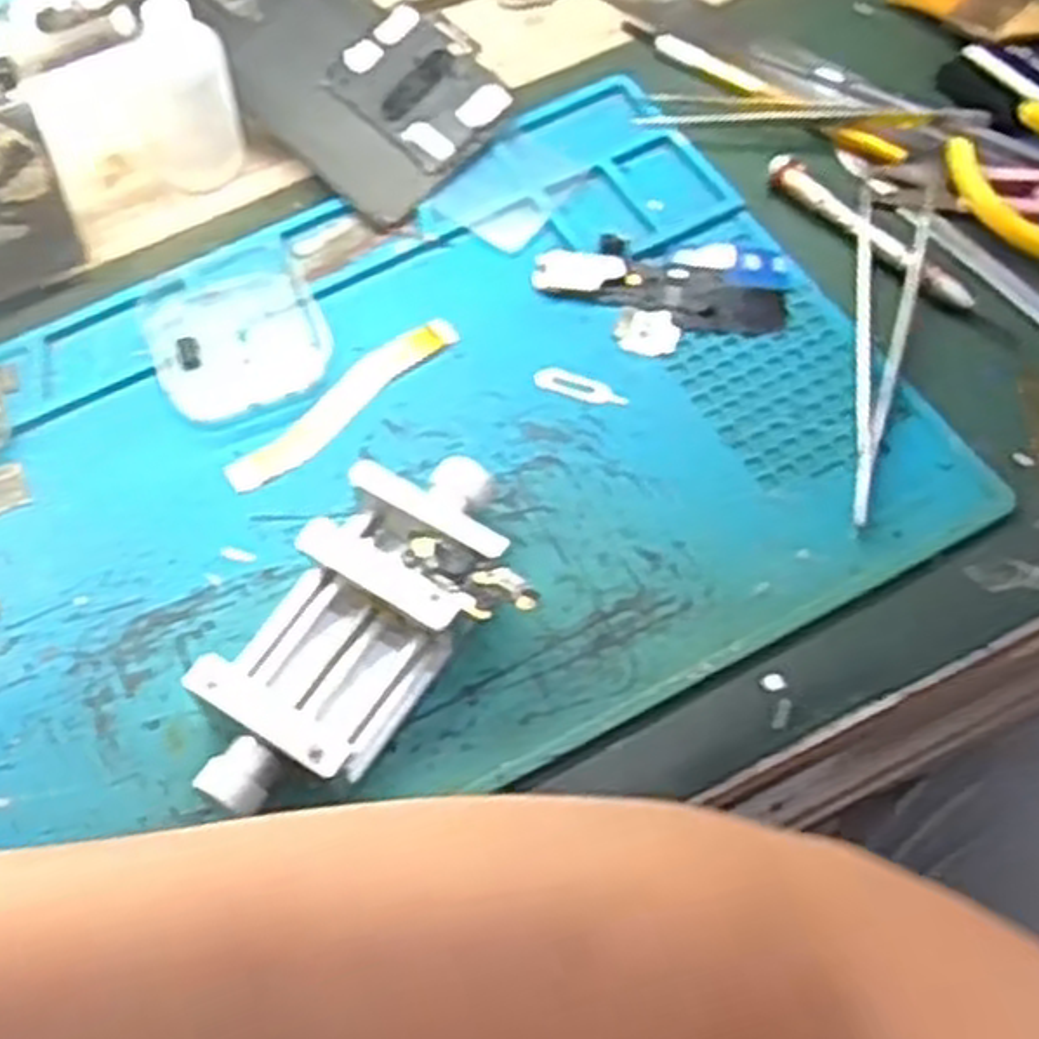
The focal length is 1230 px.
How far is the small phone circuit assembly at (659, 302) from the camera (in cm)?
46.7
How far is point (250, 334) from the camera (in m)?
0.461
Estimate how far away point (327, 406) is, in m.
0.460
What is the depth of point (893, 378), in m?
0.444
